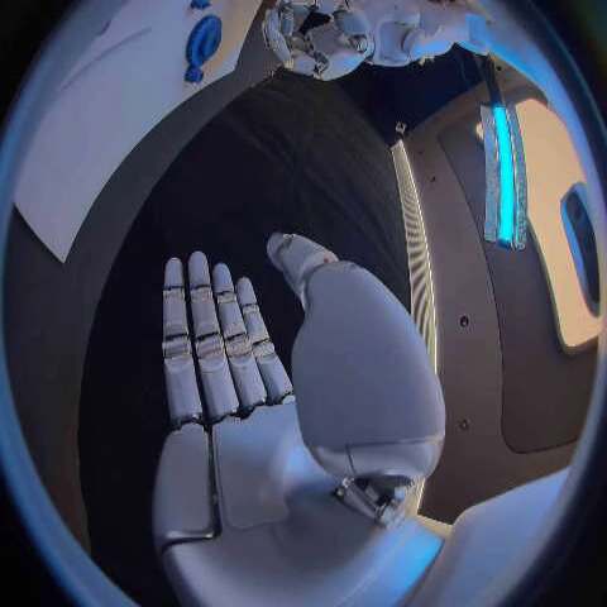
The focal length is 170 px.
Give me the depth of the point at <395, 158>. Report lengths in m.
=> 1.896 m
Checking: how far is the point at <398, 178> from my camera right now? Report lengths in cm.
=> 181.7 cm
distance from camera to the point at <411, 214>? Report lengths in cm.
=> 163.7 cm
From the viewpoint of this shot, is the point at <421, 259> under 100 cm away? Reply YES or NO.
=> NO
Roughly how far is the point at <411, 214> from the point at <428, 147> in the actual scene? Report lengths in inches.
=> 34.5 in
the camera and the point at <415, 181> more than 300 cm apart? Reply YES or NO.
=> NO
